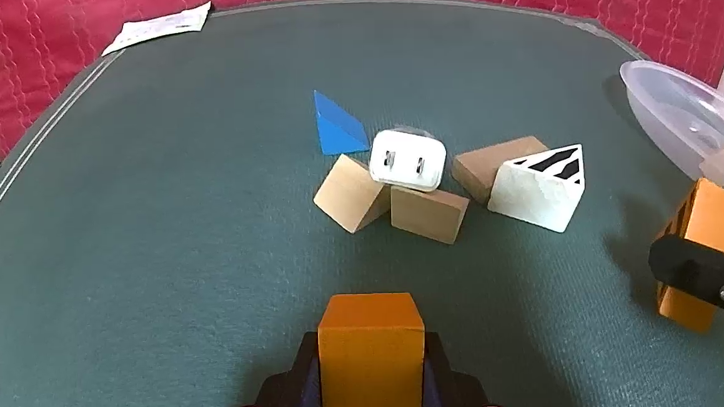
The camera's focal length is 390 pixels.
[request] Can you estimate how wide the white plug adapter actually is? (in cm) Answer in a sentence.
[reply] The span of the white plug adapter from edge to edge is 3.0 centimetres.
